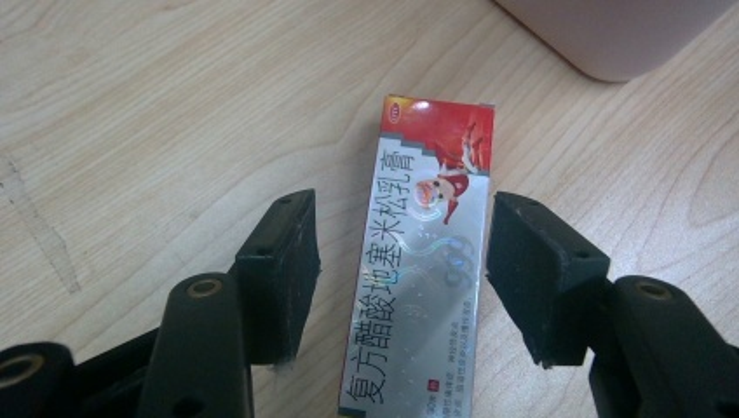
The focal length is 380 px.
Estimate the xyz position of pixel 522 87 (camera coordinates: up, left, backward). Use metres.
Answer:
(0.051, -0.065, -0.159)

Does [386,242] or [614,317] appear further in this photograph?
[386,242]

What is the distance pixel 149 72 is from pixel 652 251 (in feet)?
0.731

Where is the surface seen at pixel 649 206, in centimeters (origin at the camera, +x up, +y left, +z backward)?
(0.1, -10.8, -14.3)

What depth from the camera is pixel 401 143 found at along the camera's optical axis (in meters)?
0.130

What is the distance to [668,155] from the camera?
0.486 feet

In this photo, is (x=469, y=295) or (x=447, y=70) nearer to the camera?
(x=469, y=295)

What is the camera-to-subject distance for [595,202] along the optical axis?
14.5cm

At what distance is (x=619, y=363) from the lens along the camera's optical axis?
0.215ft

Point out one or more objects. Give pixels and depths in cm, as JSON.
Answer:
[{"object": "bench", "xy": [131, 105], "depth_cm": 16.8}, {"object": "red-and-silver ointment carton", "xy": [419, 262], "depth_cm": 12.0}]

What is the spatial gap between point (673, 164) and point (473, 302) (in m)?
0.104

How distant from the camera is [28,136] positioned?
16.6 centimetres

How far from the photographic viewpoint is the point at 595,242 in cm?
14.1

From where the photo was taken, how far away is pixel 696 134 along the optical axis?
0.491 feet

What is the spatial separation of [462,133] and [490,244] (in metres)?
0.039

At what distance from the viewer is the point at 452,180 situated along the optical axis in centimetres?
12.6

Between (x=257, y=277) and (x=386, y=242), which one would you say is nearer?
(x=257, y=277)

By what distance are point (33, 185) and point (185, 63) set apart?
0.083 meters
